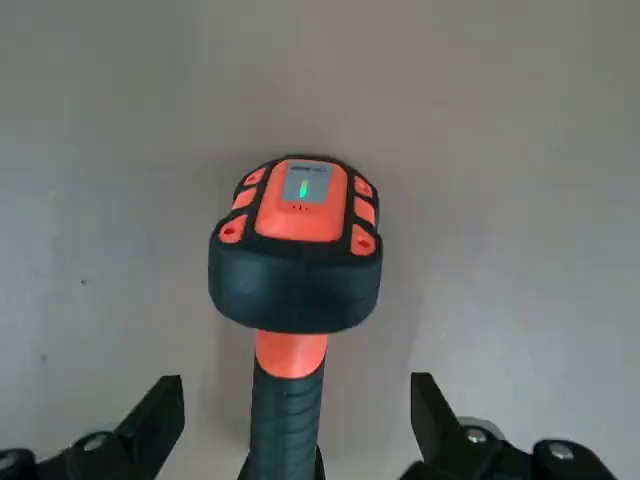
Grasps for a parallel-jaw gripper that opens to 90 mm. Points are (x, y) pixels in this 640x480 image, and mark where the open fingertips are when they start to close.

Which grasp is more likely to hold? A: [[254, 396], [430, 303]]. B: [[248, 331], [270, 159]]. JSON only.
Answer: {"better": "B", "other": "misses"}

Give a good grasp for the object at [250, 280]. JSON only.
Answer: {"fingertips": [[198, 223], [405, 246]]}

